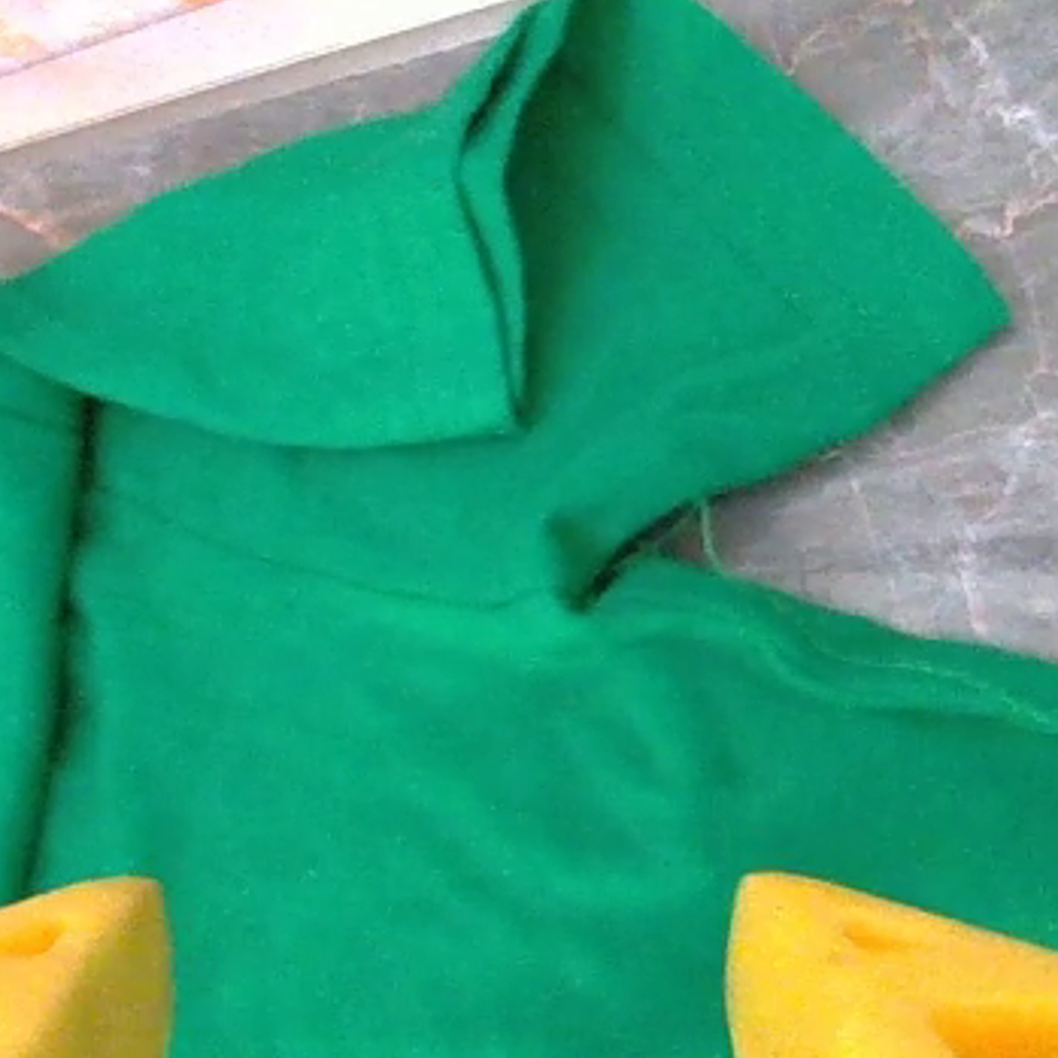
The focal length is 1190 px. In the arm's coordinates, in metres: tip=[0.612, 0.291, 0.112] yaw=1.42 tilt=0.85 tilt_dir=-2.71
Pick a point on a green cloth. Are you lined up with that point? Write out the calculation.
Green cloth: pixel (237, 598)
Spot straight below the gripper: (766, 854)
Offset right in the image ≈ -0.093 m
Offset up in the image ≈ 0.040 m
Image right, in the arm's axes = (cos(yaw), sin(yaw)) = (cos(1.42), sin(1.42)) = (0.150, 0.989)
Image up, in the arm's axes = (-sin(yaw), cos(yaw)) = (-0.989, 0.150)
Move = offset right × image right + offset up × image up = -0.093 × (0.150, 0.989) + 0.040 × (-0.989, 0.150) = (-0.054, -0.086) m
New position = tip + move = (0.612, 0.291) + (-0.054, -0.086) = (0.558, 0.205) m
Distance to move = √((-0.054)² + (-0.086)²) = 0.102 m
Lined up (within 0.02 m)? 0.102 ≥ 0.02, so no
